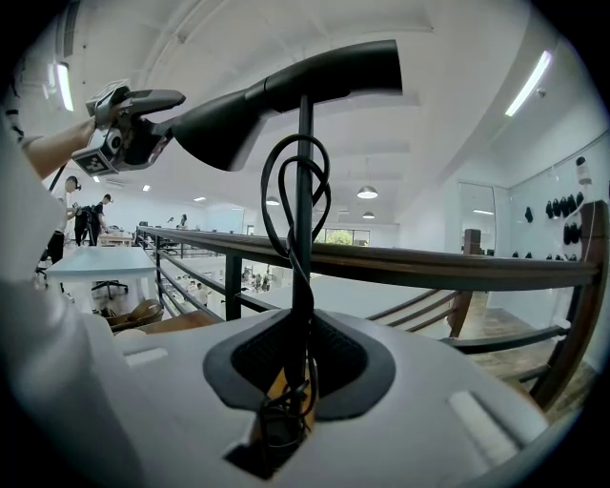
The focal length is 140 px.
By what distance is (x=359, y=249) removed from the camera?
29.9 centimetres

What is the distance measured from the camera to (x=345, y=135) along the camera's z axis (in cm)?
292.3

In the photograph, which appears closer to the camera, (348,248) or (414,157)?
(348,248)

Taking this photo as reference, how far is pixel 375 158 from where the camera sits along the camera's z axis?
134.60 inches

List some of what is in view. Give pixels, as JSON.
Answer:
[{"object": "looped cable", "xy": [285, 181]}]

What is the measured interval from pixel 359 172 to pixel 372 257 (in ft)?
15.55

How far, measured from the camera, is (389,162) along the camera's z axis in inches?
133.75

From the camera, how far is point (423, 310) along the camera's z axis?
125.2 cm

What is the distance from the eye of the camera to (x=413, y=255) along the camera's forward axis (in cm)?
24.8

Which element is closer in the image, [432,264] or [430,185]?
[432,264]

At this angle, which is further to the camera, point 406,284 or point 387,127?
point 387,127

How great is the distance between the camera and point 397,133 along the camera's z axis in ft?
8.04

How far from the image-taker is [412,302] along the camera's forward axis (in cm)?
131.4

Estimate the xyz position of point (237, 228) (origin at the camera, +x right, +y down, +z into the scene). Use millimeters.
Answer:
(-2965, -577, 6298)

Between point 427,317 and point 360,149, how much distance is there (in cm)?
383.7

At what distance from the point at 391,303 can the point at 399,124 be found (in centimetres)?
342.8

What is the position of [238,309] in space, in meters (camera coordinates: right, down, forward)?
(-0.264, 0.284, 0.539)

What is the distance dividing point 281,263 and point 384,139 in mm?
3942
